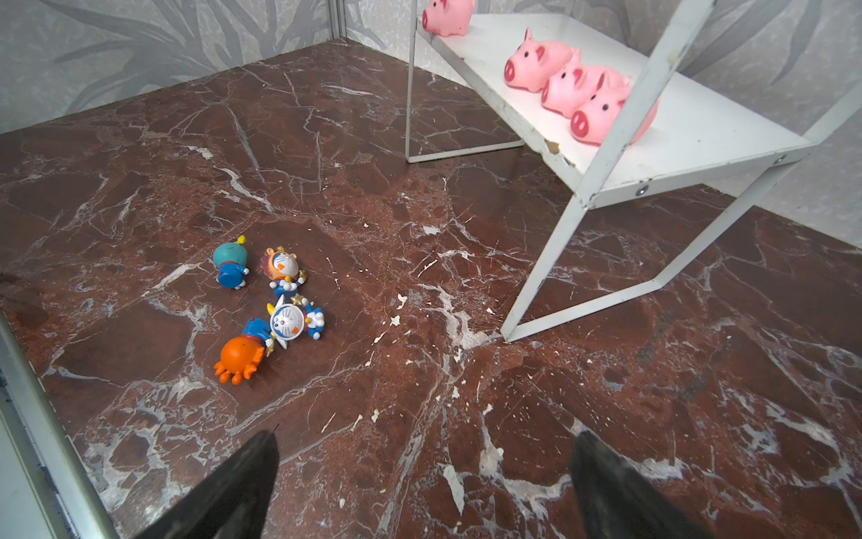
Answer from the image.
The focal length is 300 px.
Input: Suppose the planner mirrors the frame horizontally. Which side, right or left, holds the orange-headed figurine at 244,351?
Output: right
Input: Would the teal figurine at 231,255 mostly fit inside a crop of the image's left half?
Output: yes
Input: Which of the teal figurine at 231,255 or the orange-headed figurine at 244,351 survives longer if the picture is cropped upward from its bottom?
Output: the teal figurine
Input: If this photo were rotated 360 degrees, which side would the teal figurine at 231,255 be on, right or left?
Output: left
